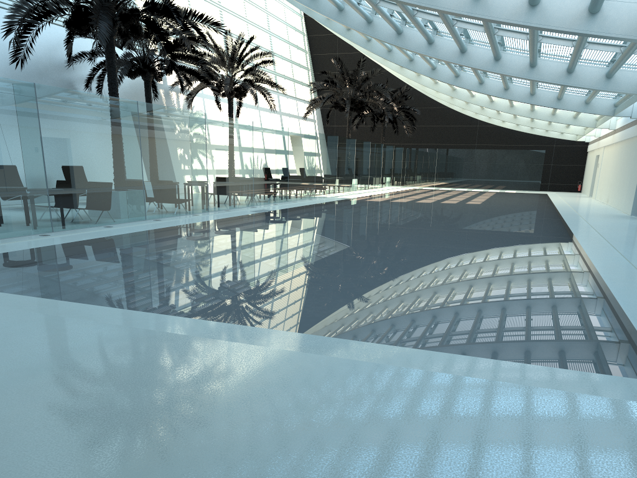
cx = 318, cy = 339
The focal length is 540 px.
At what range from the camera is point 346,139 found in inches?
1026

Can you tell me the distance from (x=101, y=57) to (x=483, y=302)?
18018 mm

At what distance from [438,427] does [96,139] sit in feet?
35.4

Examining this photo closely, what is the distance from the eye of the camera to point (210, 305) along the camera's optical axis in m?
5.65

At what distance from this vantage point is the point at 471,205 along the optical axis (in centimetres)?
2188

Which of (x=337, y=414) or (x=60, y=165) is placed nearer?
(x=337, y=414)

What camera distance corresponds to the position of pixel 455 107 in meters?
37.6

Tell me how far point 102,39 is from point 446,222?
928cm

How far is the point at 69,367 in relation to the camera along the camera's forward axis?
12.3 feet

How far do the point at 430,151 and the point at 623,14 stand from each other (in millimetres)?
30665

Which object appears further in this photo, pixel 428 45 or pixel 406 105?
pixel 406 105

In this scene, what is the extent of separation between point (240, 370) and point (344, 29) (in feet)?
71.8

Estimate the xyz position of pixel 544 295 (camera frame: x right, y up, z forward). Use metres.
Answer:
(2.71, 0.54, 6.51)

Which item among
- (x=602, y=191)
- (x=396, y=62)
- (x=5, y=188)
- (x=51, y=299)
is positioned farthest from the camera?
(x=602, y=191)

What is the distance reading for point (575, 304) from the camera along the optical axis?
6096 mm

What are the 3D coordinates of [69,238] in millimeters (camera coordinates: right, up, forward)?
(-4588, 1869, 10013)

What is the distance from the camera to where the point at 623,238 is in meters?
12.0

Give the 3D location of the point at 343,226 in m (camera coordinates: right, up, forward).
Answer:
(0.60, 2.75, 13.20)

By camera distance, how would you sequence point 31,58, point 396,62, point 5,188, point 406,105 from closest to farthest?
point 5,188 → point 31,58 → point 396,62 → point 406,105

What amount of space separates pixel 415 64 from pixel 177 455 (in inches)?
868

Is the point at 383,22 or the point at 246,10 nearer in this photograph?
the point at 383,22

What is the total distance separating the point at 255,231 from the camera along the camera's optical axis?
11.8 meters

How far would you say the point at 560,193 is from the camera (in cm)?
3412
